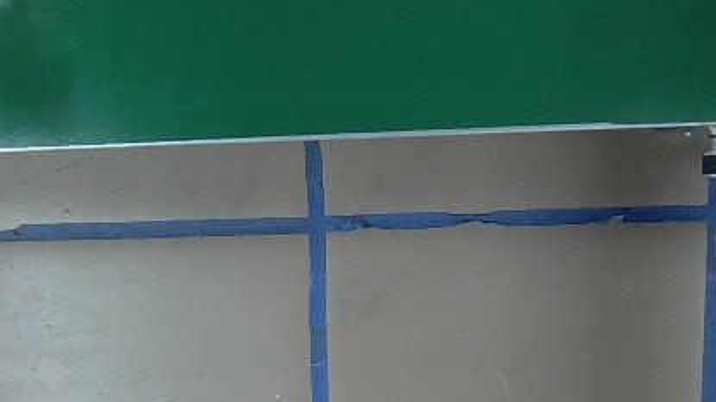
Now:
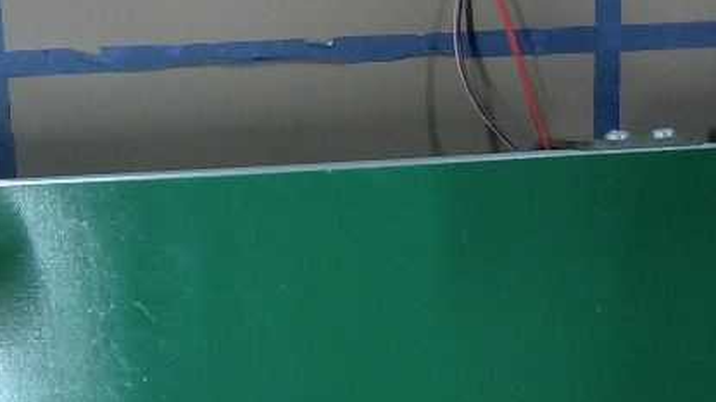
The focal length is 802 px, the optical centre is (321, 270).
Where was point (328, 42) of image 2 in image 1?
out of view
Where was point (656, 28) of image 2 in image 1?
out of view
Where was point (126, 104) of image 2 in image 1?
out of view
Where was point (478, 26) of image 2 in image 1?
out of view
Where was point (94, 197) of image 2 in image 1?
out of view
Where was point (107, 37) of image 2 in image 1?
out of view
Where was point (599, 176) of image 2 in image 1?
out of view
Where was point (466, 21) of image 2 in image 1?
out of view
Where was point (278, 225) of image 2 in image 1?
out of view
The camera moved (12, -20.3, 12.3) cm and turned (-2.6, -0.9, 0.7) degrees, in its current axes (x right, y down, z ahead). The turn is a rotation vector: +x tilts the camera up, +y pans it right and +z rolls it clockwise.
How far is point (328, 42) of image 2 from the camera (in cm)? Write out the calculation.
In image 1: out of view, so can't triangulate
Depth ≈ 31.0 cm
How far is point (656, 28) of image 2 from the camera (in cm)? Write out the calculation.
In image 1: out of view, so can't triangulate
Depth ≈ 30.8 cm
